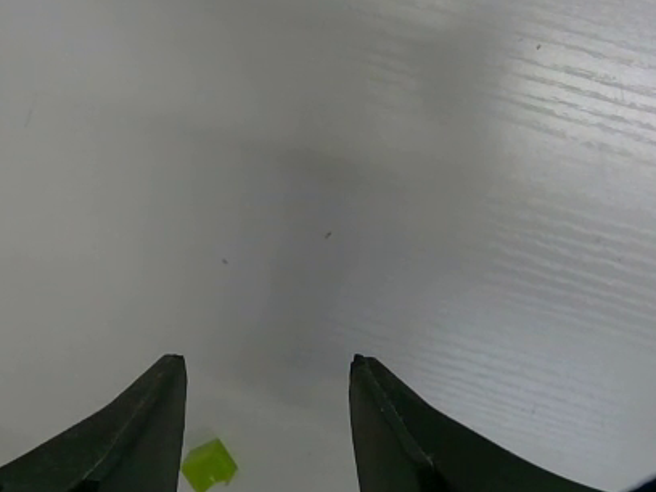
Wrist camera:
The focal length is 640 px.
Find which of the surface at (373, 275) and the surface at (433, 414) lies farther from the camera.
surface at (373, 275)
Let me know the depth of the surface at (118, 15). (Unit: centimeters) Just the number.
22.1
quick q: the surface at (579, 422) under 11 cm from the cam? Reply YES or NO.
NO
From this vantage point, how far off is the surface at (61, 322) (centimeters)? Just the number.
25.9
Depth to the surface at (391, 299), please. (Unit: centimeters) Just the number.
22.9
